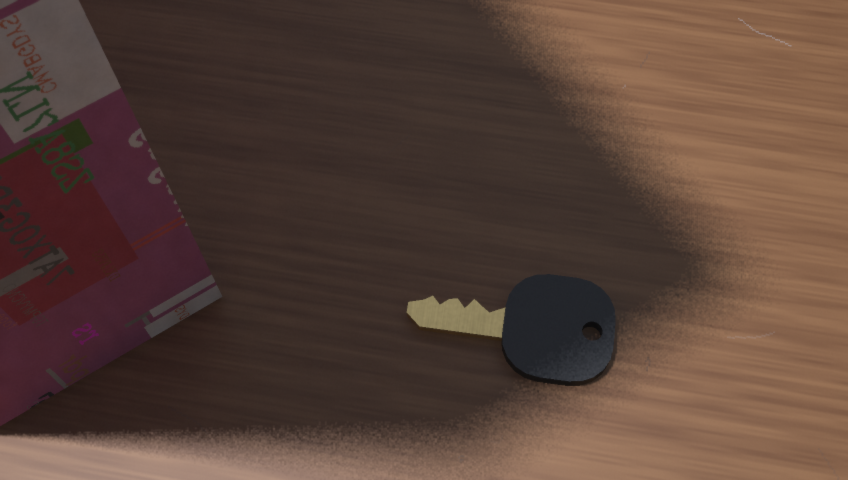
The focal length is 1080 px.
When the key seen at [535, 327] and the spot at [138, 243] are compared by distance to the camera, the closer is the spot at [138, 243].
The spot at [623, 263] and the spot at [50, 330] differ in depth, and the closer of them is the spot at [50, 330].
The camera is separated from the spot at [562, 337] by 0.213 meters.
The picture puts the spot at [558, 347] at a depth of 0.212 meters.
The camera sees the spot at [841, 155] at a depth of 0.233 meters.
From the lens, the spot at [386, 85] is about 0.242 meters away.
